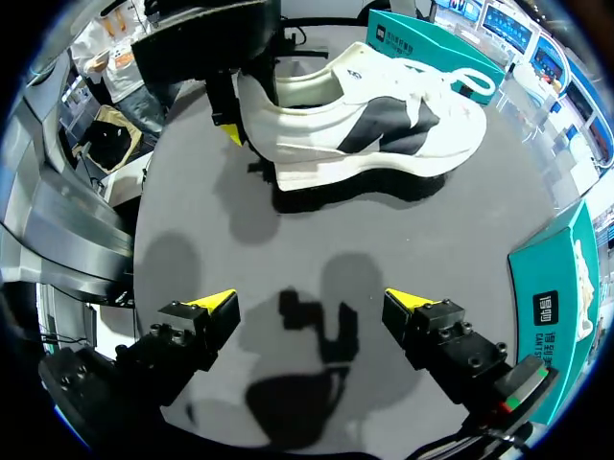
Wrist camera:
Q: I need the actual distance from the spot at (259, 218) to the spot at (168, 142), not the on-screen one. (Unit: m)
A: 0.291
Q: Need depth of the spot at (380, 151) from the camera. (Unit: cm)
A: 18.7
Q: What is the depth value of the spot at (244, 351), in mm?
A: 196
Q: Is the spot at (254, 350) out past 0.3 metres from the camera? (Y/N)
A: N
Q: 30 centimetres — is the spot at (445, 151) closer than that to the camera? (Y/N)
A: Y
